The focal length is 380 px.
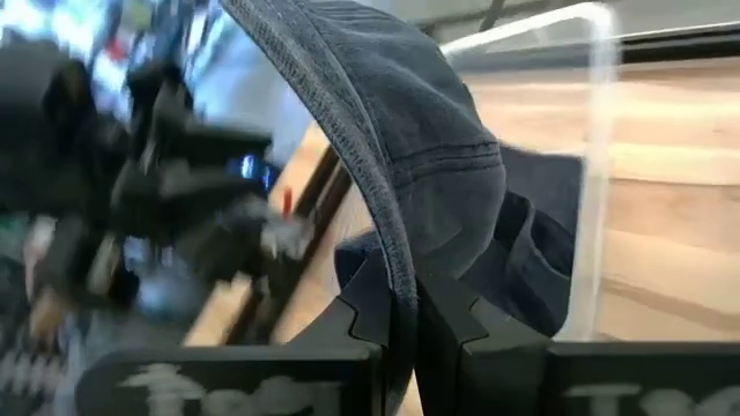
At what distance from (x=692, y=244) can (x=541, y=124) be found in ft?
0.616

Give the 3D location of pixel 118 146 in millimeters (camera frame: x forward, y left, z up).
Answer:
(238, 160, 40)

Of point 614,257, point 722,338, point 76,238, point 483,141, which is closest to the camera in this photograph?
point 483,141

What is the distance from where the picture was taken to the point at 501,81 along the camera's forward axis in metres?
0.485

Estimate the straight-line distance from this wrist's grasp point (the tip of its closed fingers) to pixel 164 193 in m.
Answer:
0.174

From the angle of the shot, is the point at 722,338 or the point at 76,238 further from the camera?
the point at 722,338

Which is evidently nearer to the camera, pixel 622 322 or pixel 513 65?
pixel 622 322

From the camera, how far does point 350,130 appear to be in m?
0.073

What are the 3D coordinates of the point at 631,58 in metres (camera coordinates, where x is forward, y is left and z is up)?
(0.385, -0.271, 0.155)

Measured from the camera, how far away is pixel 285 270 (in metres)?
0.538

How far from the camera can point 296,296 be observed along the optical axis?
53.5cm

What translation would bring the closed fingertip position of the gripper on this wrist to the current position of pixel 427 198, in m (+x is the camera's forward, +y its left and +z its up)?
(0.015, -0.008, 0.022)

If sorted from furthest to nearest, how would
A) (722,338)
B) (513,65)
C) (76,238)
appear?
(513,65) → (722,338) → (76,238)

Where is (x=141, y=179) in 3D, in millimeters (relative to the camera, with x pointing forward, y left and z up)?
(223, 136, 17)

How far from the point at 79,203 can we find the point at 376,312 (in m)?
0.235

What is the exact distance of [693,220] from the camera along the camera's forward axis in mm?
295

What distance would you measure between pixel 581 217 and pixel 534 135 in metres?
0.115

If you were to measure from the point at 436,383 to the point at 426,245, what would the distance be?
0.192ft

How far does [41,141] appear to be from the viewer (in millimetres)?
207

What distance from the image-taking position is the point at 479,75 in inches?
20.22

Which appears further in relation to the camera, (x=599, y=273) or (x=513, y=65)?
(x=513, y=65)

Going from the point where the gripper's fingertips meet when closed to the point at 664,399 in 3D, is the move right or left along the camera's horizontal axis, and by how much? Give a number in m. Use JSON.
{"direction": "right", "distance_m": 0.018}

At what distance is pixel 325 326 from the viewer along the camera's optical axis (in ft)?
0.210

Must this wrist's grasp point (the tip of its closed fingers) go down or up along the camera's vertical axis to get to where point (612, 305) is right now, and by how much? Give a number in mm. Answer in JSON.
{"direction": "down", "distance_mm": 60}

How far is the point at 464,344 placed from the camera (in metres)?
0.061

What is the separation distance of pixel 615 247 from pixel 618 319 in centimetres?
6.1

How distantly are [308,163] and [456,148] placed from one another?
1.626ft
